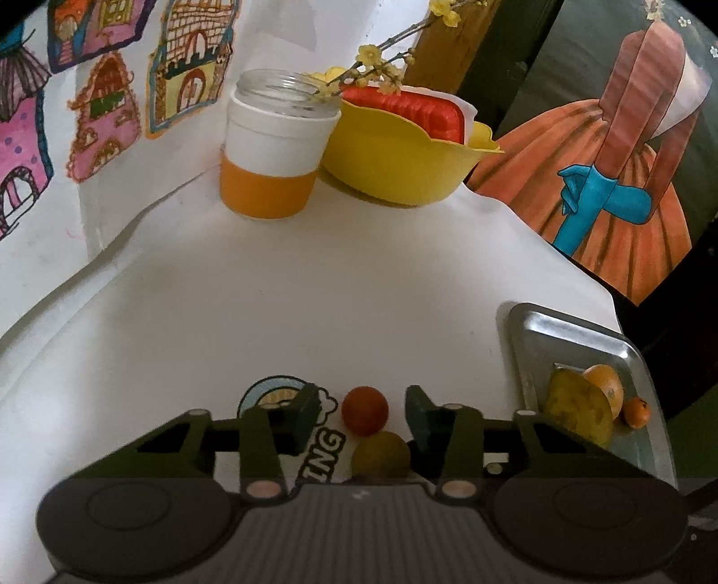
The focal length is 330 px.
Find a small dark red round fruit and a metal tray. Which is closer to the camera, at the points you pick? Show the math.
Small dark red round fruit: pixel (365, 408), depth: about 15.3 cm
Metal tray: pixel (547, 339), depth: about 26.8 cm
Compare the depths: 15.3 < 26.8
Answer: small dark red round fruit
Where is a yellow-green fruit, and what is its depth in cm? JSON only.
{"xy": [382, 455], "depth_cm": 13.7}
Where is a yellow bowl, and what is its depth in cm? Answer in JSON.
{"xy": [377, 152], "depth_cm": 25.7}
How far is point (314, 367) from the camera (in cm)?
18.1
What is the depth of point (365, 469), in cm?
13.4
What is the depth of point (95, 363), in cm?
13.0
